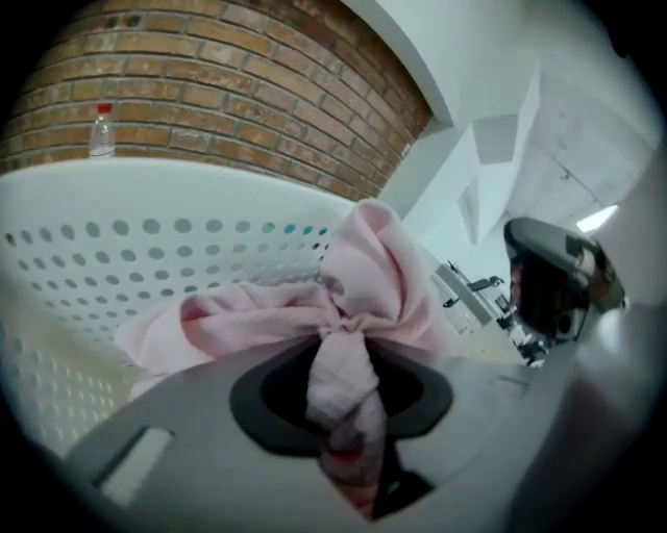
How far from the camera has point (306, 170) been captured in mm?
499

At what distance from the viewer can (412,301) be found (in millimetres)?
115

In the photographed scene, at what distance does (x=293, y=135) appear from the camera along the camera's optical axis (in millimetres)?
395

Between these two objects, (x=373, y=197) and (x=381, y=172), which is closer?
(x=381, y=172)

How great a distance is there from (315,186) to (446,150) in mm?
586

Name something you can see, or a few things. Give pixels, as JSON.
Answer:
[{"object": "basket wall", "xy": [126, 261]}]

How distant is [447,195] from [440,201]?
6.0 cm

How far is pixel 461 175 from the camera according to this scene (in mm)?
631

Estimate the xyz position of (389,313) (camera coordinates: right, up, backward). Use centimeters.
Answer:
(4.2, -4.2, -11.3)

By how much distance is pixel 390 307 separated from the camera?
113 millimetres

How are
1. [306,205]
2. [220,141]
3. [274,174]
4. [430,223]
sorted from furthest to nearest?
[430,223] > [274,174] > [220,141] > [306,205]

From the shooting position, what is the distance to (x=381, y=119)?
0.461 m

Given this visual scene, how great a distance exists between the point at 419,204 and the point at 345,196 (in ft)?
1.116

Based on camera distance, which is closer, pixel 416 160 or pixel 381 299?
pixel 381 299

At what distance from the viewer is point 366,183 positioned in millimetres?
666

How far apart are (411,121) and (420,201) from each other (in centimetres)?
36.5

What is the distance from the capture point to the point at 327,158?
1.647 ft

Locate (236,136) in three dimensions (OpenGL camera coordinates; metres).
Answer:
(-0.269, 0.336, -0.320)
